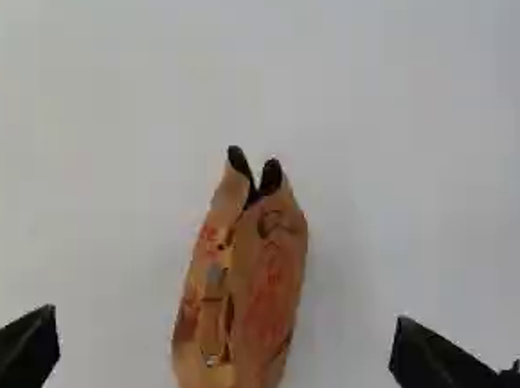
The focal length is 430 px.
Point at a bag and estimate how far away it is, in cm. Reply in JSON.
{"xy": [245, 326], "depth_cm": 47.8}
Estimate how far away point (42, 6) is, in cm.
81.4
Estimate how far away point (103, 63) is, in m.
0.802
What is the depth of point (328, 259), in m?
0.767
